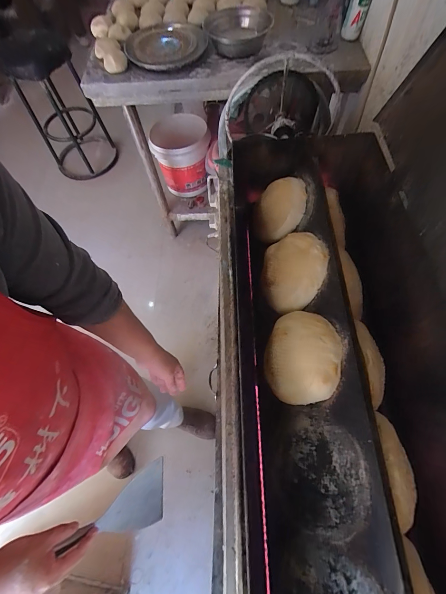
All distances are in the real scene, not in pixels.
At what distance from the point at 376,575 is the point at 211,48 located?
1080 millimetres

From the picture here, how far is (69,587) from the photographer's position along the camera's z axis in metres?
0.886

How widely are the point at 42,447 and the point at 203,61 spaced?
939 mm

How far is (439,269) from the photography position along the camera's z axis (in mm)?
406

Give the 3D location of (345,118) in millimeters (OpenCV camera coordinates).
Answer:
(387, -562, 903)

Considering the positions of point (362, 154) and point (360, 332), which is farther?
point (362, 154)

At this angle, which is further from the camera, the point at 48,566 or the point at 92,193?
the point at 92,193

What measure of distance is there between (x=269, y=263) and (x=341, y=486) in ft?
1.116

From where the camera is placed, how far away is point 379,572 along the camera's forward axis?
0.306m

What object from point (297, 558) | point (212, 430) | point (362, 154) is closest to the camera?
point (297, 558)

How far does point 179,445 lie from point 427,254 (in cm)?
101.6

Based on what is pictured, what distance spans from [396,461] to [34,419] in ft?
1.380

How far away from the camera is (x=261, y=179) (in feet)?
2.073

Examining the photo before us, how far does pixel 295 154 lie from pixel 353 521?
586mm

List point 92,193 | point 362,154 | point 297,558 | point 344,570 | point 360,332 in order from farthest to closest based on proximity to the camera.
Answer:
point 92,193, point 362,154, point 360,332, point 297,558, point 344,570

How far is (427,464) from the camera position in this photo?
415 mm

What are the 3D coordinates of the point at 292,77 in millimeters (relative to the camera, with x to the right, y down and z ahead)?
(178, -560, 732)

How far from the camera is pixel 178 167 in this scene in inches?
47.28

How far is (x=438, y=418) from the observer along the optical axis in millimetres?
392

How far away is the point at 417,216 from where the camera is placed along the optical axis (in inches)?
17.66

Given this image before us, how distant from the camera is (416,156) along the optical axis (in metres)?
0.461

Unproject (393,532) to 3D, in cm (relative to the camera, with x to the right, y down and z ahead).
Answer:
(18.5, 25.6, 31.1)

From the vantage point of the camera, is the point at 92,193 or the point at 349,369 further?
the point at 92,193
